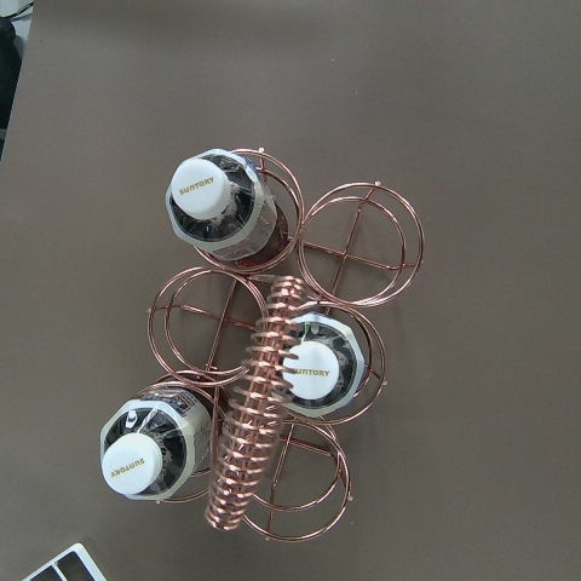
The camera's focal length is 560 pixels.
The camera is 520 millimeters above the table.
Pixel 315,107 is 0 millimeters above the table.
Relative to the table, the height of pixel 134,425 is 179 millimeters.
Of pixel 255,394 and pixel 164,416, pixel 164,416 is lower.
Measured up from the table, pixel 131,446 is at 206 millimeters.
